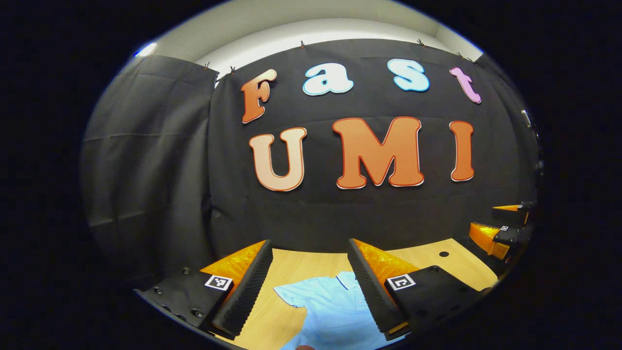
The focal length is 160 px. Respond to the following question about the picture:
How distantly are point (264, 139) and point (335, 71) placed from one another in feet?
1.941

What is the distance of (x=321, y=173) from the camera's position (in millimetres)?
692

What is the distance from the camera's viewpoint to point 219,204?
2.815ft

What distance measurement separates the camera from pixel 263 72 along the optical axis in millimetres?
862

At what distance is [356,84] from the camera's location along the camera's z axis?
63.2 centimetres

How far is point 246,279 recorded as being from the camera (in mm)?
75

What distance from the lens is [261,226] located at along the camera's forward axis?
0.783 meters

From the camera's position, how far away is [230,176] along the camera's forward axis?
0.863m

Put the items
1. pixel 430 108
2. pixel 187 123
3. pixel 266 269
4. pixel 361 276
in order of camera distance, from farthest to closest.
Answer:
pixel 187 123 → pixel 430 108 → pixel 266 269 → pixel 361 276

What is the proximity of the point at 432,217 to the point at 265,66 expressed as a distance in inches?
59.74

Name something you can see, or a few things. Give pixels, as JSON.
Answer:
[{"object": "light blue short-sleeved shirt", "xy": [330, 301]}, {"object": "wooden table", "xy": [452, 267]}]

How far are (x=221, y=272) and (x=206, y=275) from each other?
0.014 m

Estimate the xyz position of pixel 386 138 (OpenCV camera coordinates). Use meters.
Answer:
(0.326, -0.189, 0.592)

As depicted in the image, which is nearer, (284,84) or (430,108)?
(430,108)

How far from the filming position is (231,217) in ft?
2.742

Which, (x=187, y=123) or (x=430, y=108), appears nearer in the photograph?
(x=430, y=108)

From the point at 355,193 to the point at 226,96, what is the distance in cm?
122.5

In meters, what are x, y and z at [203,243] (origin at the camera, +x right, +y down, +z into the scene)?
(-0.629, 0.438, 0.675)
